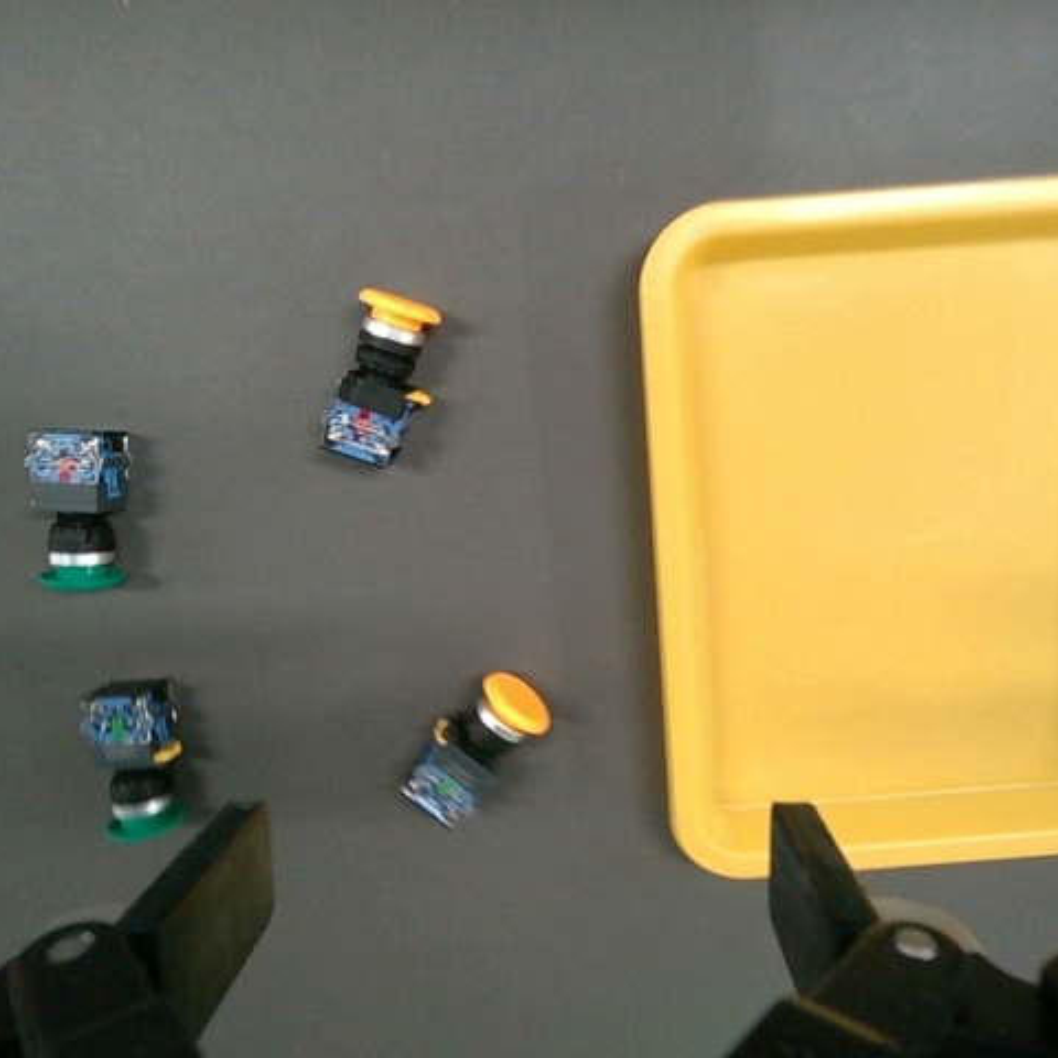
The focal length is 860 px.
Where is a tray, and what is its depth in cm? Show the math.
Location: (926, 510)
Endpoints: (931, 185), (972, 861)
Size in pixels = sqrt((972 - 931)^2 + (861 - 185)^2) = 677 px
Physical size: about 33.5 cm
Depth = focal length * physical size / size in pixels = 860 * 33.5 / 677 = 42.6 cm
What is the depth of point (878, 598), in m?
0.439
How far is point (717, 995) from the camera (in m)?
0.492
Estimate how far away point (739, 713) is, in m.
0.453
